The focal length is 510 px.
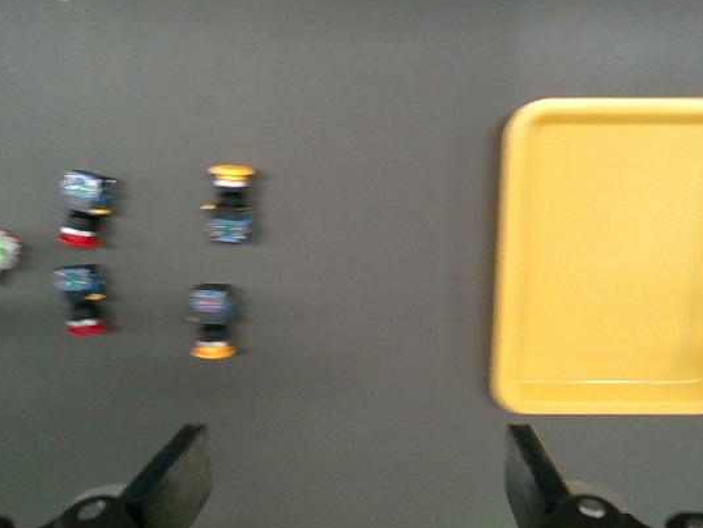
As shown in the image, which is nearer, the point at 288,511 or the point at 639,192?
the point at 639,192

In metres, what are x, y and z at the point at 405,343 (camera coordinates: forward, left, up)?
(0.569, -0.062, -0.089)

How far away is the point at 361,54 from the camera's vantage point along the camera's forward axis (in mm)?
505

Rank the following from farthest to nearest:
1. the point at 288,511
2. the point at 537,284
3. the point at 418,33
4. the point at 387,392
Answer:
the point at 288,511, the point at 387,392, the point at 537,284, the point at 418,33

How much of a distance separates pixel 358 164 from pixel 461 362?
0.25 metres

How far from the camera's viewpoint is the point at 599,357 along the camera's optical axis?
0.55 m

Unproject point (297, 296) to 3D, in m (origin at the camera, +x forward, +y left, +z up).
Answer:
(0.569, 0.060, -0.036)

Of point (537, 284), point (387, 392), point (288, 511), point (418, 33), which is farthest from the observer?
point (288, 511)

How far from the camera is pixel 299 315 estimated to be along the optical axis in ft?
1.88

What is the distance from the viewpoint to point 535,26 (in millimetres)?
483

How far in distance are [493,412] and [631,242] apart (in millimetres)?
244

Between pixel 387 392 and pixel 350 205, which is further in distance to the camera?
pixel 387 392

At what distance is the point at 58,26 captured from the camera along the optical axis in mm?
527

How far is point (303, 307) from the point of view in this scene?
1.875ft

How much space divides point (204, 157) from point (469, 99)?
0.28m

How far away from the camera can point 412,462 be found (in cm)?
60.3

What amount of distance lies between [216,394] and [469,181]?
14.96 inches

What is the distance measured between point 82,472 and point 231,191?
415mm

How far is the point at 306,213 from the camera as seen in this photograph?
548 mm

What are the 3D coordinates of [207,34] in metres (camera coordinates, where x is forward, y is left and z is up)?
(0.515, 0.145, 0.231)

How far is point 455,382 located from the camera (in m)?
0.57

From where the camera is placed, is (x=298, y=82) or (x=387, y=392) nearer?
(x=298, y=82)

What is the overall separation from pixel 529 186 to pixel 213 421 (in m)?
0.45
